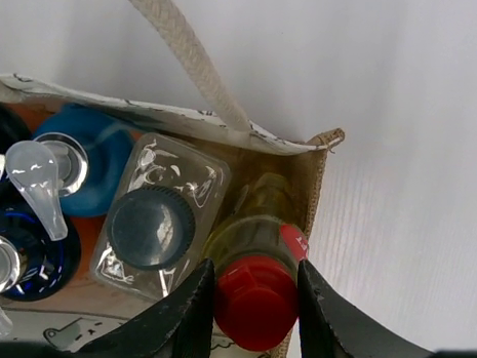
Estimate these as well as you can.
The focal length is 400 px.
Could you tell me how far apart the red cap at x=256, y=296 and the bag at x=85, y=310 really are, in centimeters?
12.8
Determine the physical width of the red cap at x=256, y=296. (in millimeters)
27
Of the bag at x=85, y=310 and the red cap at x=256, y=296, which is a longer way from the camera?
bag
